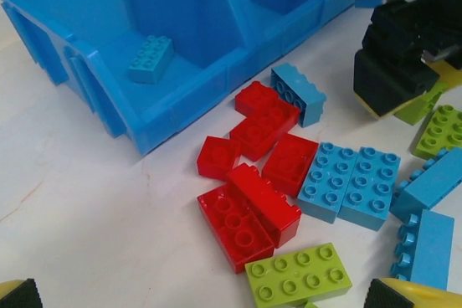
Input: Which is it in the photo: is the small light blue brick at (370,191) to the left or to the right of the lime green brick at (286,280)?
[a] right
[b] left
Output: a
Input: Does the small light blue brick at (370,191) span more than 2 cm in width?
[a] Yes
[b] No
Output: a
Input: Is the lime green brick at (286,280) wider than 2 cm in width?
[a] Yes
[b] No
Output: a
Input: In the image, should the lime green brick at (286,280) move up or down to reach the small light blue brick at (370,191)?
[a] up
[b] down
Output: a
